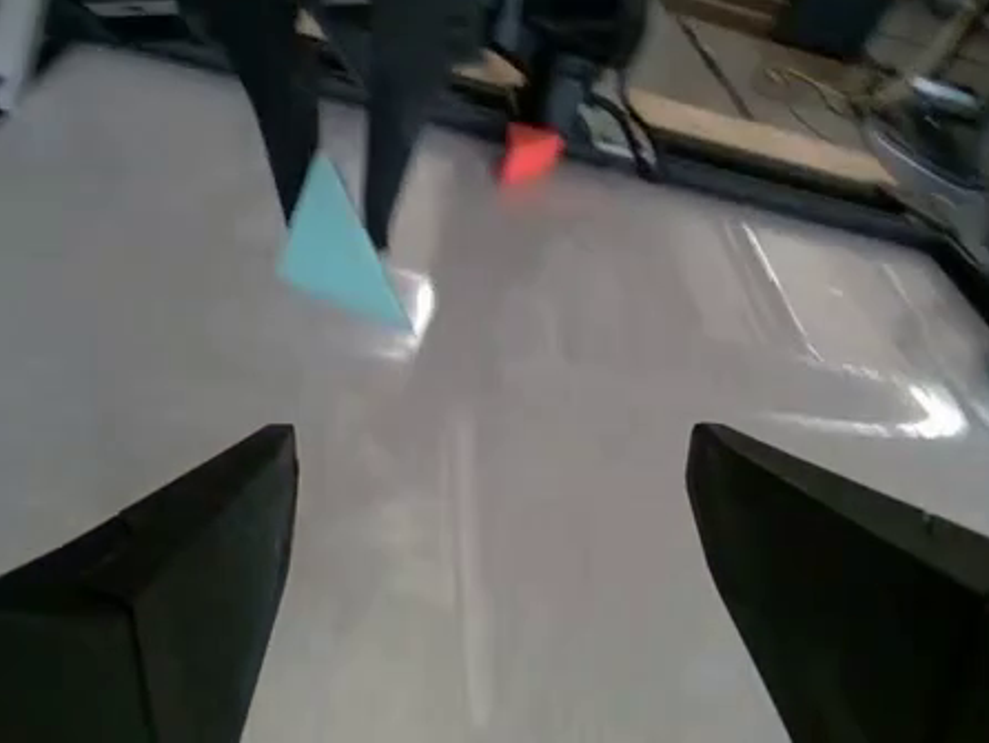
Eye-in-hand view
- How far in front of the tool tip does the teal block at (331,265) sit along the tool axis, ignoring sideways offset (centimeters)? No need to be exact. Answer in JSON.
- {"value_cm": 10}
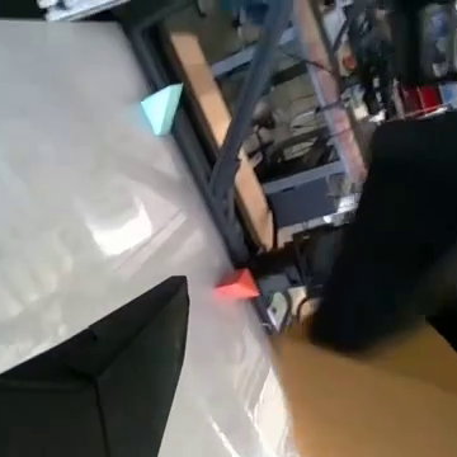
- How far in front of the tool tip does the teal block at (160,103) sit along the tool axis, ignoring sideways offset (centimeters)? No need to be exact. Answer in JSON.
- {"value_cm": 37}
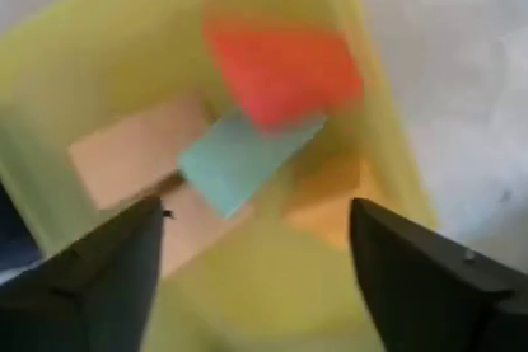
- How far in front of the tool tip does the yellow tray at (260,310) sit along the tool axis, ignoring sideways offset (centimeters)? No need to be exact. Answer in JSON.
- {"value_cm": 6}
